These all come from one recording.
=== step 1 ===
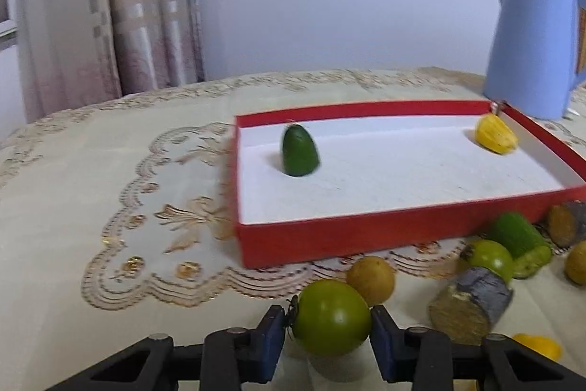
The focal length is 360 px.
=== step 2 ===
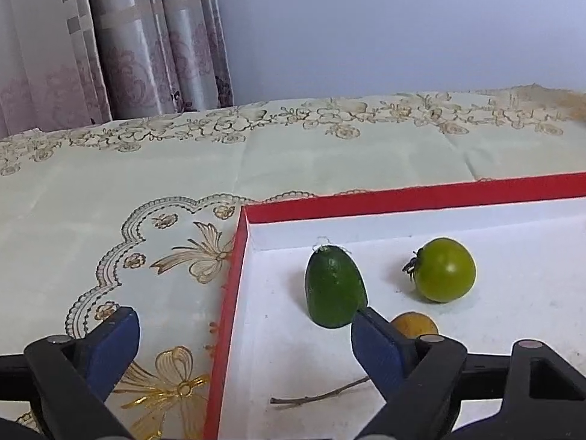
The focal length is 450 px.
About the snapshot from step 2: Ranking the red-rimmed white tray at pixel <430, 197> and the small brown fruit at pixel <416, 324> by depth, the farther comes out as the red-rimmed white tray.
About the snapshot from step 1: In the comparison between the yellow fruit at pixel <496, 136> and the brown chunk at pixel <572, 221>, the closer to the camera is the brown chunk.
